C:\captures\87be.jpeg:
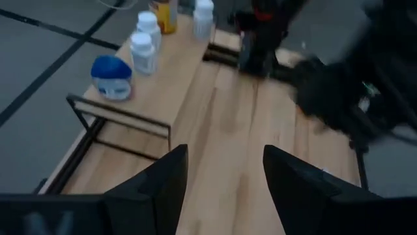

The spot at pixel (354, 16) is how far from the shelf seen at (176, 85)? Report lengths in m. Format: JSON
{"result_m": 3.59}
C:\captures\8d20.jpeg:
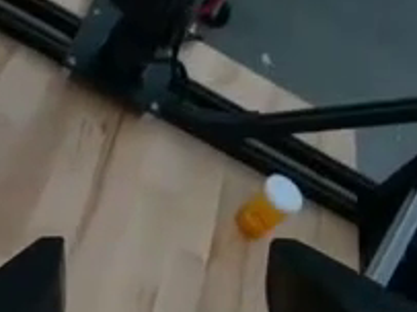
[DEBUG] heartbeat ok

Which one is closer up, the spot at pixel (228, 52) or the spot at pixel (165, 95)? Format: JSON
{"result": "spot at pixel (165, 95)"}
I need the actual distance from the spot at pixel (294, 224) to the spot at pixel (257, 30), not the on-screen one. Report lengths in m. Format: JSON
{"result_m": 2.23}
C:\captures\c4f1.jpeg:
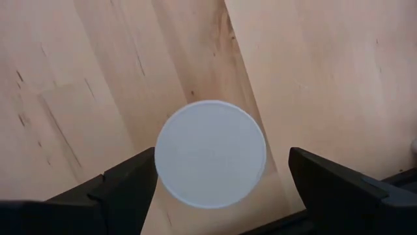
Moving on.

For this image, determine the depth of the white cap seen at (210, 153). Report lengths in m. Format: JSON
{"result_m": 0.08}
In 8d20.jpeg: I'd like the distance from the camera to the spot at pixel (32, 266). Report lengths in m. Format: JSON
{"result_m": 0.09}
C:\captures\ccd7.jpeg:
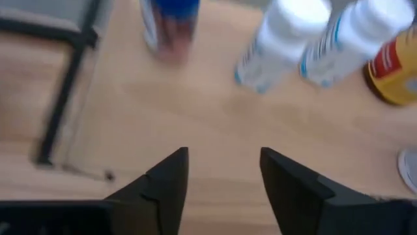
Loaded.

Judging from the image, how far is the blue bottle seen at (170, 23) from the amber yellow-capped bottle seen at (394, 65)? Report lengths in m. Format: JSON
{"result_m": 0.22}
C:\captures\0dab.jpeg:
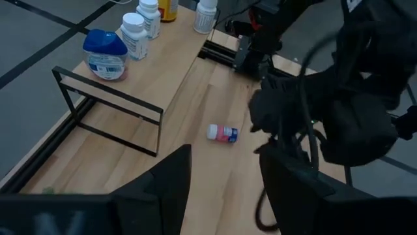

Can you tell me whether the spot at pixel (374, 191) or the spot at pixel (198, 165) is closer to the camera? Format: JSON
{"result": "spot at pixel (198, 165)"}
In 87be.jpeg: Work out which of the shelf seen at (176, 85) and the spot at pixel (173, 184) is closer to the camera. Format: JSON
{"result": "spot at pixel (173, 184)"}
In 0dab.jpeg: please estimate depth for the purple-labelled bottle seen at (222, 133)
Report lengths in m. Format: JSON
{"result_m": 0.55}
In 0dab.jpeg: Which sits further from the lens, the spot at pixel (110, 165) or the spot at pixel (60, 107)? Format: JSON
{"result": "spot at pixel (60, 107)"}
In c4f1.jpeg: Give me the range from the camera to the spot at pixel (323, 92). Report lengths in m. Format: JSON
{"result_m": 0.15}
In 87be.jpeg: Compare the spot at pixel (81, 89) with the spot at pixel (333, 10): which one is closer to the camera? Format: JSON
{"result": "spot at pixel (81, 89)"}
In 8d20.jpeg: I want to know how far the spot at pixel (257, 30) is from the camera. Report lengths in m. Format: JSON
{"result_m": 2.95}
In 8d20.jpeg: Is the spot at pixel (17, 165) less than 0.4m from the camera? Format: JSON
{"result": false}
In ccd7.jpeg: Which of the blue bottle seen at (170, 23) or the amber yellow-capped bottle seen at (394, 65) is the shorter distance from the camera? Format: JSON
{"result": "blue bottle"}
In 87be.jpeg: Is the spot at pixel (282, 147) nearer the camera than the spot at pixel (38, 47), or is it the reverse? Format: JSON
{"result": "spot at pixel (282, 147)"}
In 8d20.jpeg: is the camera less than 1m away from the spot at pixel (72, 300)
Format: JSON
{"result": true}
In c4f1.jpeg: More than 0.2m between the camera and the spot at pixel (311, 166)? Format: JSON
{"result": false}
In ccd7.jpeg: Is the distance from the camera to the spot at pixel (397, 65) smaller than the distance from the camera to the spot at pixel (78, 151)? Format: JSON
{"result": false}
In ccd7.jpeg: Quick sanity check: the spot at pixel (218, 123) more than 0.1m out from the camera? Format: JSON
{"result": true}
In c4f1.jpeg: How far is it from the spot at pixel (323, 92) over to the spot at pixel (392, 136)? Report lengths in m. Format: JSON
{"result_m": 0.07}
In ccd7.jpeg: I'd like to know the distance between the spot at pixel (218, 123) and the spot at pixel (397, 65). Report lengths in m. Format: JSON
{"result_m": 0.19}
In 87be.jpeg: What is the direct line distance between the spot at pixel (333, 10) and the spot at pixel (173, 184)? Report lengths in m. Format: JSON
{"result_m": 3.77}
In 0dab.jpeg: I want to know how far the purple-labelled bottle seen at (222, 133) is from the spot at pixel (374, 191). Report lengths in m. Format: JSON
{"result_m": 1.85}
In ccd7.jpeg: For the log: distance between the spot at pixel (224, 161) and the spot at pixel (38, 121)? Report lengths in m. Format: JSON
{"result_m": 0.28}
